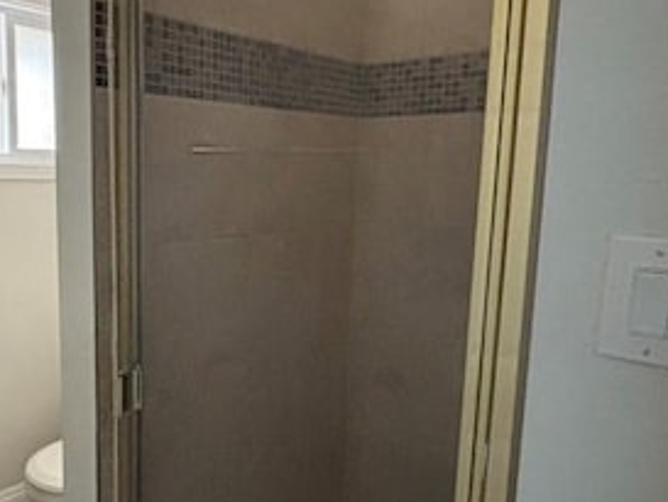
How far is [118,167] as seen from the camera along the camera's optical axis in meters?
1.13

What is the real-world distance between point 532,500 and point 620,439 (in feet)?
0.35

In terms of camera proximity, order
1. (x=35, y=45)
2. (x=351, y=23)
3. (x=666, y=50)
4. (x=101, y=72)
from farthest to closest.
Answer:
1. (x=35, y=45)
2. (x=351, y=23)
3. (x=101, y=72)
4. (x=666, y=50)

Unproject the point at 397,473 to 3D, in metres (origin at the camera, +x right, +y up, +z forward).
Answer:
(0.16, -0.67, 1.99)

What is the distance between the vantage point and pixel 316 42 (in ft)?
5.73

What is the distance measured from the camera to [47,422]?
7.83ft

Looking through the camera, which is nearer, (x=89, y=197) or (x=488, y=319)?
(x=488, y=319)

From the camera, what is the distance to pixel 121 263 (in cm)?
116

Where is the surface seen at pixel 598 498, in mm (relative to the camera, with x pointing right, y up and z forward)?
(229, -230, 664)

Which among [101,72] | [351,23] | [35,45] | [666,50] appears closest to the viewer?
[666,50]

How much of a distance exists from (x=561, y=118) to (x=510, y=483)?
364 mm

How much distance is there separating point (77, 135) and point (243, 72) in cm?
52

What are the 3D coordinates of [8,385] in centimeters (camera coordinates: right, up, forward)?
(-127, -53, 222)

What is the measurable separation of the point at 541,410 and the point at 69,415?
36.0 inches

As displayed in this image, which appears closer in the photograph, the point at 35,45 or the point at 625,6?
the point at 625,6

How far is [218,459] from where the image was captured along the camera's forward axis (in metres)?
1.55

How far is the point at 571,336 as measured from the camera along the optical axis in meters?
0.67

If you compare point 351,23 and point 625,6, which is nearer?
point 625,6

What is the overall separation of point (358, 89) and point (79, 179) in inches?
38.7

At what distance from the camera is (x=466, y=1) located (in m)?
1.74

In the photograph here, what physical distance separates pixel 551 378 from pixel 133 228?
2.63ft

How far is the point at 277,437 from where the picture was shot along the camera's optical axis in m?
1.77

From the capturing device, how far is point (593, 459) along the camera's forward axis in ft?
2.19
